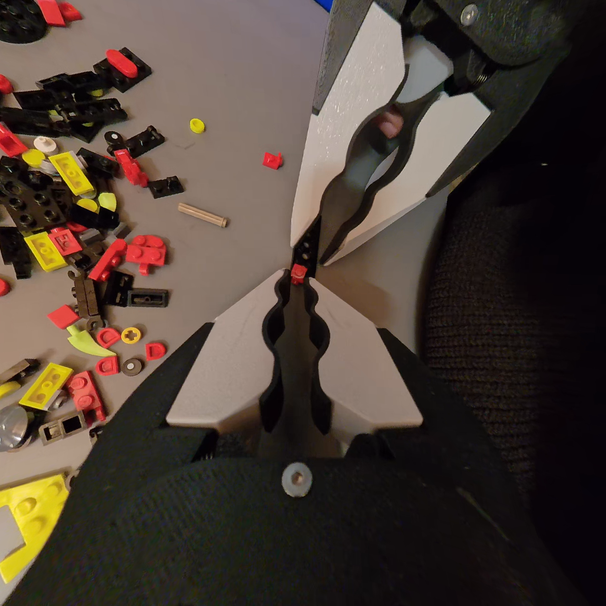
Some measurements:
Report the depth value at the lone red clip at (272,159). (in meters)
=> Somewhere near 0.165m.
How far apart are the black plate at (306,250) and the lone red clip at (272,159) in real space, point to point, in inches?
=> Around 2.4in.
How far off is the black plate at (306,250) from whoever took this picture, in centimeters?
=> Its depth is about 16.4cm.
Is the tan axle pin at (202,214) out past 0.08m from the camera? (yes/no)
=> Yes
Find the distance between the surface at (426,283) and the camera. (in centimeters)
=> Depth: 20.4cm.
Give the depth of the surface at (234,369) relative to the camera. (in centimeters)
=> Around 7.8cm.
